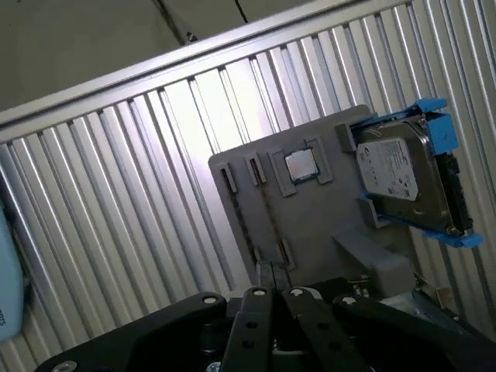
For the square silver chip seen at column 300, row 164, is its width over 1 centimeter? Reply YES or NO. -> YES
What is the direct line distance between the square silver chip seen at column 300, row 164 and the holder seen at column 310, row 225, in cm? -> 7.7 centimeters
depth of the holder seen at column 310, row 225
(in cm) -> 37.9 centimeters
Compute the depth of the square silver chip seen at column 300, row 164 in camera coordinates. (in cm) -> 36.0 centimeters
